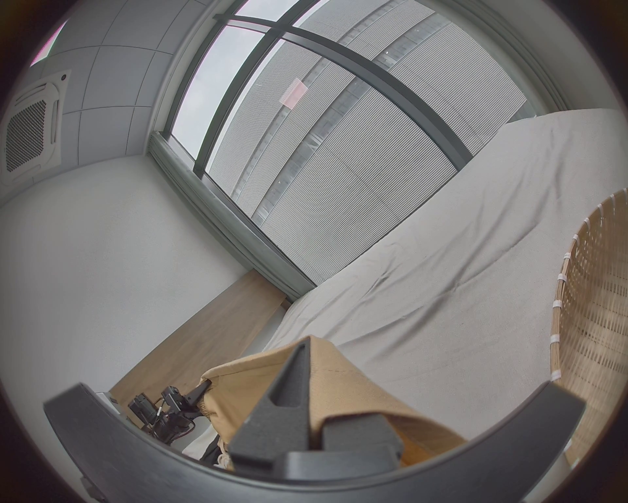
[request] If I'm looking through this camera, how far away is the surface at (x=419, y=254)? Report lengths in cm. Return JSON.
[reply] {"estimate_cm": 49.6}
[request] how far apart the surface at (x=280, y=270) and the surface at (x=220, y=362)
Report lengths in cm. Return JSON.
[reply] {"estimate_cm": 77.0}
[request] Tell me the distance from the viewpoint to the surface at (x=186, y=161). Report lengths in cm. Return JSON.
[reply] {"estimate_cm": 133.3}
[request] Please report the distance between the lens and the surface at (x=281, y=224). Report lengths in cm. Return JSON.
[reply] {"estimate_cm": 131.8}
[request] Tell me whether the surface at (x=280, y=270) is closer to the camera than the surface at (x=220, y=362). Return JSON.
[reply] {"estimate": false}
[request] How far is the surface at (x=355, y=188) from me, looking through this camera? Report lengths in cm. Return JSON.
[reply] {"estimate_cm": 102.1}
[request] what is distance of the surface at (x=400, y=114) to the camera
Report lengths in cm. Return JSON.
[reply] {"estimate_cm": 75.6}
